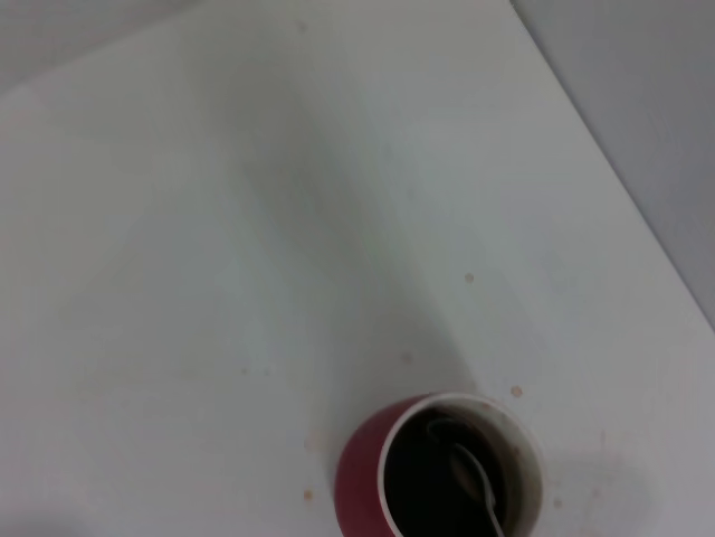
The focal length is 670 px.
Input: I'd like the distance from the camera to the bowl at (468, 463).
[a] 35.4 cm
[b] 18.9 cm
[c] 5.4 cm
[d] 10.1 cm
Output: a
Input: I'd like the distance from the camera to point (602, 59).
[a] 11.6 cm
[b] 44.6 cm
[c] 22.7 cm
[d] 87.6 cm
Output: b
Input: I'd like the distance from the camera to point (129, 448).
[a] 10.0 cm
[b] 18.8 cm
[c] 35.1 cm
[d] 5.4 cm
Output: c
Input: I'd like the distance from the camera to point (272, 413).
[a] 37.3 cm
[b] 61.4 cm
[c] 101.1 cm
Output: a
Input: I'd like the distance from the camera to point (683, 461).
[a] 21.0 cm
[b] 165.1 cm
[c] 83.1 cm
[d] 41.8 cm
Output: d
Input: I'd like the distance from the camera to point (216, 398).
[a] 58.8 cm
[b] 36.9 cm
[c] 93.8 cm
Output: b
